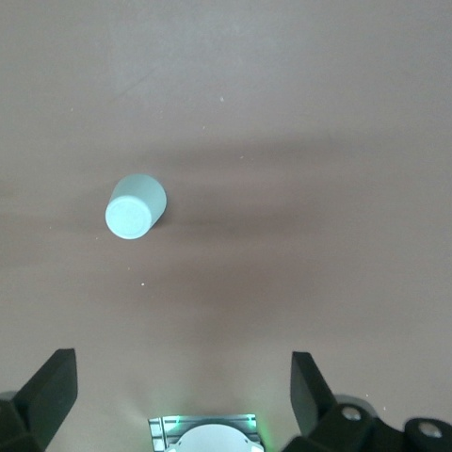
[INFO] measured depth of the smooth light blue cup seen at 138,198: 44 centimeters.
[INFO] the smooth light blue cup seen at 138,198 L/R: Left.
